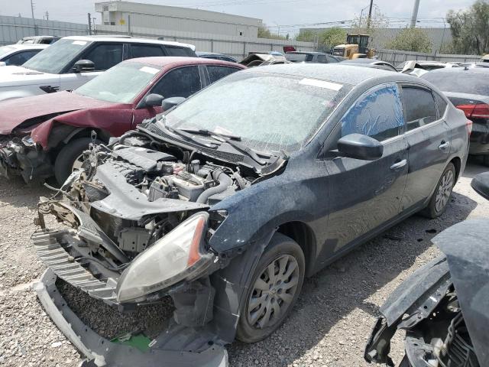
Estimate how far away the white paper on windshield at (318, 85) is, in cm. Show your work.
Opposite edges: (300, 80), (341, 88)
Actual size ≈ 35.1 cm
Size in the image = √((341 − 300)² + (88 − 80)²) = 42 px
Focal length ≈ 400 px
Depth = focal length × actual size / size in the image = 400 × 35.1 / 42 = 334.3 cm
